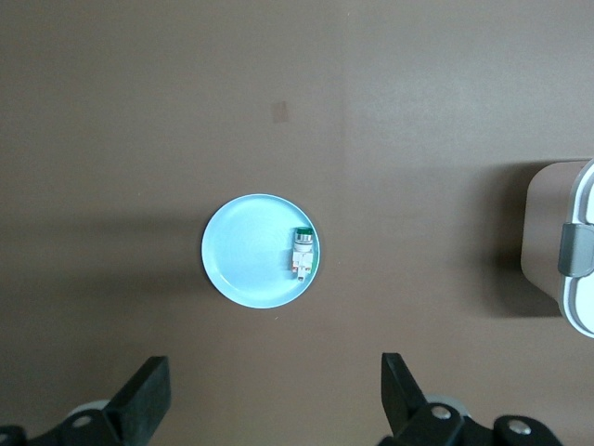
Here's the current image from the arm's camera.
Prompt: Edge to edge, how wide is the blue plate?
(A) 7.3 inches
(B) 12.7 inches
Response: (A)

Prompt: For this image, determine the depth of the blue plate.
(A) 22.5 inches
(B) 11.9 inches
(C) 42.6 inches
(D) 6.3 inches
Response: (A)

